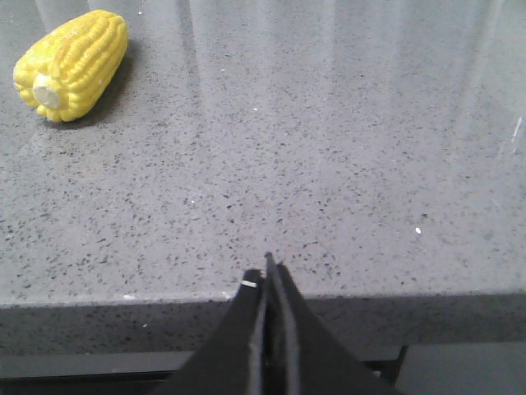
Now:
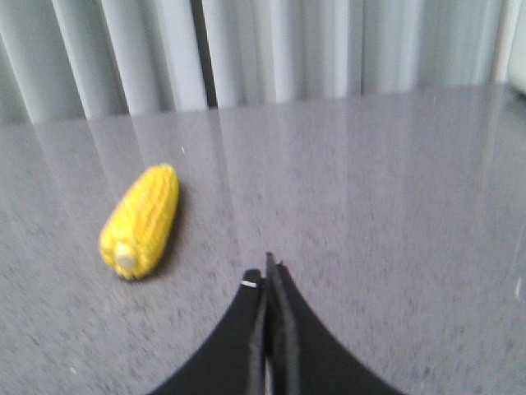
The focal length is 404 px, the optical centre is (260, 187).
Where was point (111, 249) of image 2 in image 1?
[27, 79]
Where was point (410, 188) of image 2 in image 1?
[407, 51]
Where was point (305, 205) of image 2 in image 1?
[282, 64]
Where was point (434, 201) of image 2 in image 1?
[434, 63]
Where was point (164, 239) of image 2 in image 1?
[103, 82]
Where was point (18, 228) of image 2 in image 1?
out of view
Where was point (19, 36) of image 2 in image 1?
out of view
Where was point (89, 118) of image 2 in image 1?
out of view
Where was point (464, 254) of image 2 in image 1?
[469, 111]
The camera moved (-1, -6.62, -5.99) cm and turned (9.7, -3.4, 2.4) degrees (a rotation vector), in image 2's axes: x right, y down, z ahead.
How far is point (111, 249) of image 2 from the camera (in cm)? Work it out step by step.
In image 1: (27, 79)
Lens distortion: small
With the camera's turn undone = (27, 79) rotated by (-9.7, 3.4, -2.4) degrees = (61, 161)
Shift in y = 161 - 249 = -88 px
Pixels from centre = 161 - 187 = -26 px
Depth = (focal length * move down - pixels from centre * move ahead) / shift = (404 * (-6.62) - (-26) * (-5.99)) / (-88) = (-2674.48 - 155.74) / (-88) = -2830.22 / (-88) = 32.2 cm
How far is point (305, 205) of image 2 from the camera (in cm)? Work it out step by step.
In image 1: (282, 64)
Lens distortion: small
With the camera's turn undone = (282, 64) rotated by (-9.7, 3.4, -2.4) degrees = (301, 134)
Shift in y = 134 - 205 = -71 px
Pixels from centre = 134 - 187 = -53 px
Depth = (focal length * move down - pixels from centre * move ahead) / shift = (404 * (-6.62) - (-53) * (-5.99)) / (-71) = (-2674.48 - 317.47) / (-71) = -2991.95 / (-71) = 42.1 cm
